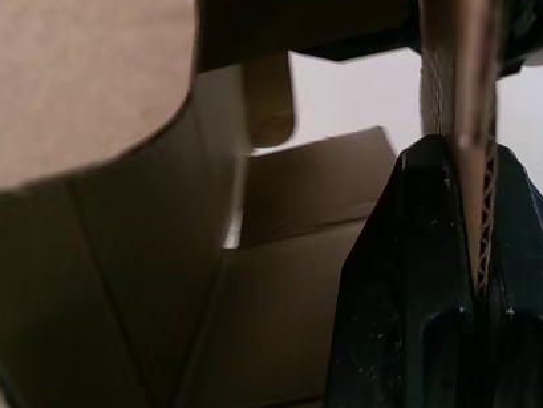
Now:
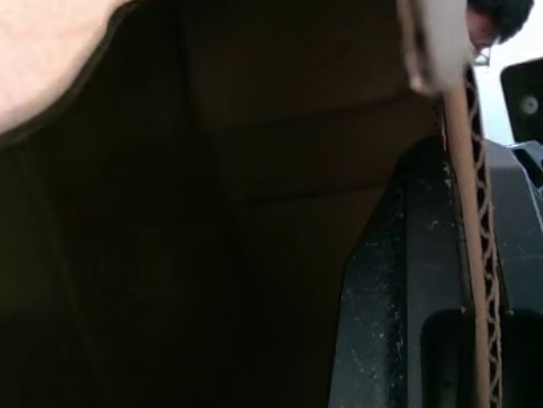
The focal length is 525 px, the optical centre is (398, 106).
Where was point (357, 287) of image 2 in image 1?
on the gripper
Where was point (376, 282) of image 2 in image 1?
on the gripper
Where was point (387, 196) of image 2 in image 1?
on the gripper
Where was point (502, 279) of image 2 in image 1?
on the gripper
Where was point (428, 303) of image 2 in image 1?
on the gripper
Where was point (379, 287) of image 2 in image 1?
on the gripper
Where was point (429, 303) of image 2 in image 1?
on the gripper
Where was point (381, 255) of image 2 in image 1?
on the gripper
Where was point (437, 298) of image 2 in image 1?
on the gripper
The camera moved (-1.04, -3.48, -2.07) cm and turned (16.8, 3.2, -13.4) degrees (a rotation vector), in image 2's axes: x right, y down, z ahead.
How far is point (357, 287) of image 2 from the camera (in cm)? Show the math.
Same point in image 1: it moves with the camera, so can't triangulate
Estimated depth ≈ 5.9 cm
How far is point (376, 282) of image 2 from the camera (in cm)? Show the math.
Same point in image 1: it moves with the camera, so can't triangulate
Estimated depth ≈ 5.9 cm
